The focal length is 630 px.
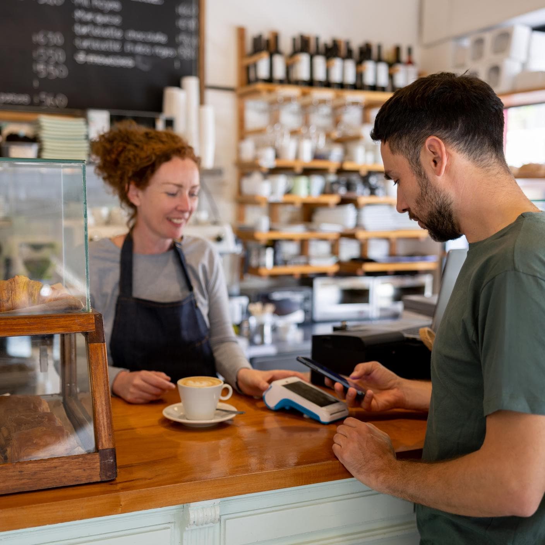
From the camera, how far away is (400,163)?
4.16ft

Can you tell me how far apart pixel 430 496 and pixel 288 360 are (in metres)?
3.01

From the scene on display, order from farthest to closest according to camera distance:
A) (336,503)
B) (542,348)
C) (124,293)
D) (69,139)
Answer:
(69,139) > (124,293) > (336,503) > (542,348)

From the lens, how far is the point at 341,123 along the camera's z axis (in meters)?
4.47

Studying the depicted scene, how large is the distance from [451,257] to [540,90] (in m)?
2.30

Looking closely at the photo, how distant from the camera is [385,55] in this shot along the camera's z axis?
16.7 ft

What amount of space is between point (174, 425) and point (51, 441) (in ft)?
1.36

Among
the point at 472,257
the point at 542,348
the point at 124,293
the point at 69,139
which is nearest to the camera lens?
the point at 542,348

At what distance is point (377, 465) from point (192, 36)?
12.3ft

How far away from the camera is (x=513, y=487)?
101 cm

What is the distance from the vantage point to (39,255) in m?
1.26

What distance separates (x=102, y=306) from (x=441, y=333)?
131 cm

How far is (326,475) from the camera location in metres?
1.36

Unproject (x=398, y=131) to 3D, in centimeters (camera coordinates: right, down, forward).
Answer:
(25, -28, 125)

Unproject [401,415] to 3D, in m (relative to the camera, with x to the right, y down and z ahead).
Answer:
(0.35, 0.39, 1.73)

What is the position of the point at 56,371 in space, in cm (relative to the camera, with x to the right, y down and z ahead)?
(-49, 22, 142)

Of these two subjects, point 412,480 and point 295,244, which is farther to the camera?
point 295,244

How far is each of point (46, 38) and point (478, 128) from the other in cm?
351

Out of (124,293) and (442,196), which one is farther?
(124,293)

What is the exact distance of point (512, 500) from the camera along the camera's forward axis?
1.02 m

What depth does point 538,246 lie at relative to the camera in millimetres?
1041

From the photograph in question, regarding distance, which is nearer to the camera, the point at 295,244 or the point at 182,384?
the point at 182,384

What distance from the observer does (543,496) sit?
1.14 metres
